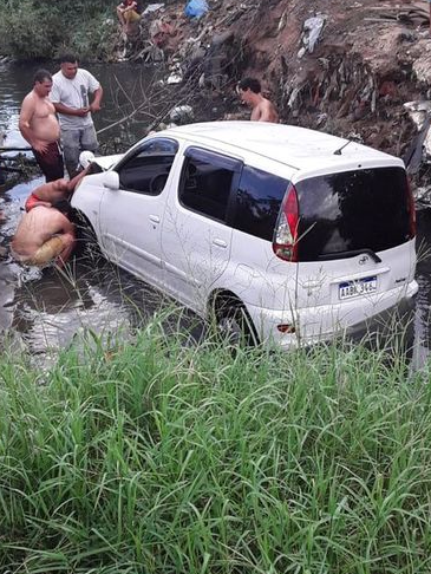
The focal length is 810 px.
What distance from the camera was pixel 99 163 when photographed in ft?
28.9

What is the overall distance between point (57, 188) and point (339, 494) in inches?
263

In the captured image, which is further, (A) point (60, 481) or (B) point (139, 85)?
(B) point (139, 85)

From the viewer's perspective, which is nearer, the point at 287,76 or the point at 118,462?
the point at 118,462

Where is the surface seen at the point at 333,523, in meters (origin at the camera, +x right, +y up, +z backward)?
(0.47, -0.95, -3.20)

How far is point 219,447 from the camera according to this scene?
365 centimetres

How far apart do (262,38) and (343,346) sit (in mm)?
12327

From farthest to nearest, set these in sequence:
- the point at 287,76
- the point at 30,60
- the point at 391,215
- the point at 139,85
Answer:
the point at 30,60 → the point at 139,85 → the point at 287,76 → the point at 391,215

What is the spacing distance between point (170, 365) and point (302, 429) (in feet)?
2.55

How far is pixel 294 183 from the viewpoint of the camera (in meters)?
5.82

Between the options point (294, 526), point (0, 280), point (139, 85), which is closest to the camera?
point (294, 526)

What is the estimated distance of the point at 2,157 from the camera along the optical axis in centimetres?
1262

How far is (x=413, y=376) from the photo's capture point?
4607 mm

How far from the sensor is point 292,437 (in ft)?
12.4

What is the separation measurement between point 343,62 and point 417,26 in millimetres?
1188

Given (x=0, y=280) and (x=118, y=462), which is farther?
(x=0, y=280)

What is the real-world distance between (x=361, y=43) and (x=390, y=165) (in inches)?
265

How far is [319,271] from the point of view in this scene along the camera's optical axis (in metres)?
5.84

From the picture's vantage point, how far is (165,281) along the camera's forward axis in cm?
726

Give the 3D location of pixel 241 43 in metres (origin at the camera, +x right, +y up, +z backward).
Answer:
(0.51, 4.77, -16.32)

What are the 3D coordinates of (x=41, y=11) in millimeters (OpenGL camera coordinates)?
(-5186, 8201, -24821)

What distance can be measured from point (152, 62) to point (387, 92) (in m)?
10.5

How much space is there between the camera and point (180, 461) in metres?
3.47
